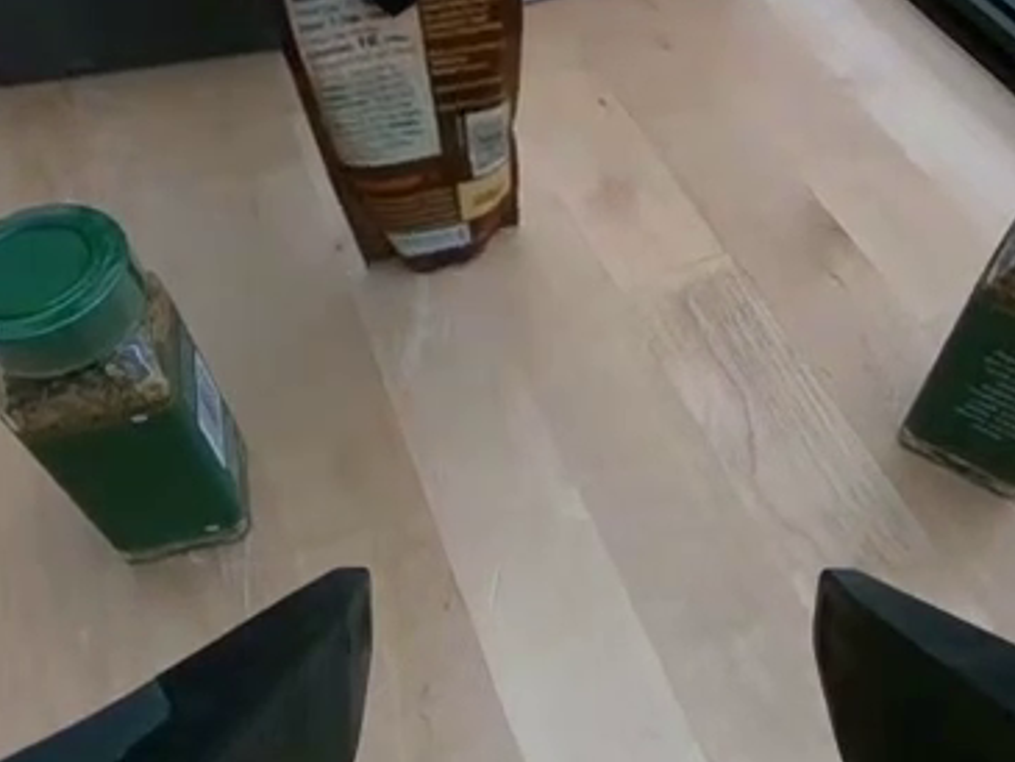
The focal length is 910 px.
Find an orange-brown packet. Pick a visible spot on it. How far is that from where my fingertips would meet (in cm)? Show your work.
Where the fingertips would meet: at (594, 602), depth ≈ 10.9 cm
Orange-brown packet: at (401, 9), depth ≈ 26.2 cm
Forward = object depth - fingertip depth = 26.2 - 10.9 = 15.3 cm
Right of the fingertips ≈ -4.1 cm
Down from the fingertips ≈ -14.7 cm
Distance = sqrt(forward^2 + right^2 + down^2) = sqrt(15.3^2 + (-4.1)^2 + (-14.7)^2) = 21.6 cm
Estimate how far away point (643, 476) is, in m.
0.29
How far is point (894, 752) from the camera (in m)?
0.09
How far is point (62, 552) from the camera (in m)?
0.29
